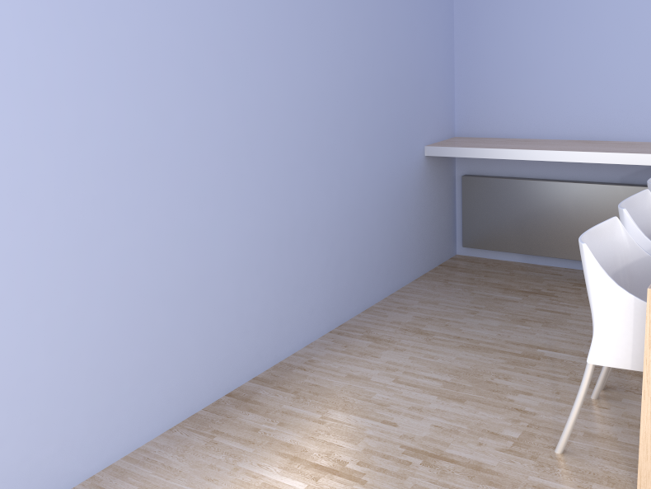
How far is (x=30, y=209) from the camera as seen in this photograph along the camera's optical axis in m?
2.37

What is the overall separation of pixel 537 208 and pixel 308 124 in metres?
1.88

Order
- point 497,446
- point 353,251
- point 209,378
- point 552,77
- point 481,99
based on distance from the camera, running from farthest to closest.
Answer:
1. point 481,99
2. point 552,77
3. point 353,251
4. point 209,378
5. point 497,446

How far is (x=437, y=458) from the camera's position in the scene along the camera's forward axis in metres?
2.71

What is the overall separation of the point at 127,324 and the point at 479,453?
1397 millimetres

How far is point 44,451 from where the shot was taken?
8.29ft

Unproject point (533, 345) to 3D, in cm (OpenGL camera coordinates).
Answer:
(103, -50, -362)

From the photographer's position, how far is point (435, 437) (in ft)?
9.34

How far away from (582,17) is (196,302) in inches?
115

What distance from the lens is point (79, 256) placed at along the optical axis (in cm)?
255

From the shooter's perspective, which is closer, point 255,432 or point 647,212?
point 255,432

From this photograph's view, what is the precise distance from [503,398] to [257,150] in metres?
1.52

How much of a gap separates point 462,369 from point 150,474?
1.48 metres

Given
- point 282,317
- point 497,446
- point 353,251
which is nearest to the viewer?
point 497,446

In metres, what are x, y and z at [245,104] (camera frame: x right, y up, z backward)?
(-0.35, 0.61, -3.18)

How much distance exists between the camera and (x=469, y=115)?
4904mm

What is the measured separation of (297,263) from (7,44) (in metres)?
1.78

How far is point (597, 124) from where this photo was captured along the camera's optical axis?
4447 millimetres

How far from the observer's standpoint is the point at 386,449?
9.13 ft

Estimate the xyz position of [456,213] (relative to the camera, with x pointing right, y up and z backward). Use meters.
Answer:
(0.92, 0.22, -5.14)

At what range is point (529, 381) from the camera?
3259 millimetres

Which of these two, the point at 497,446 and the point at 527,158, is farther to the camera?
the point at 527,158

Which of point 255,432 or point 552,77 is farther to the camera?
point 552,77
